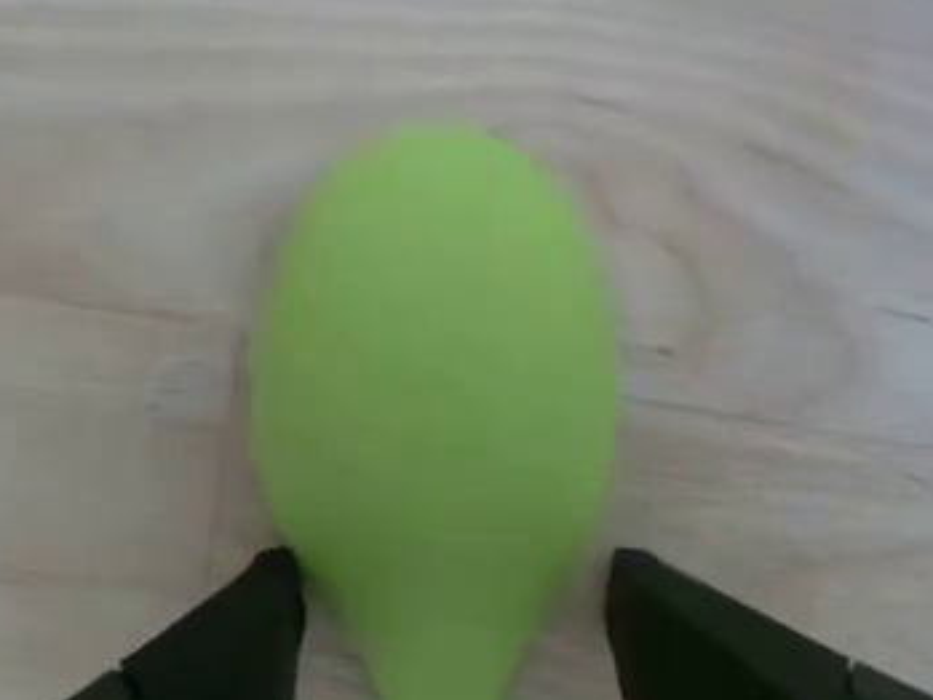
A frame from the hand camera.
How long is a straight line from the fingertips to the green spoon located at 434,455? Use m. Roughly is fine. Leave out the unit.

0.03

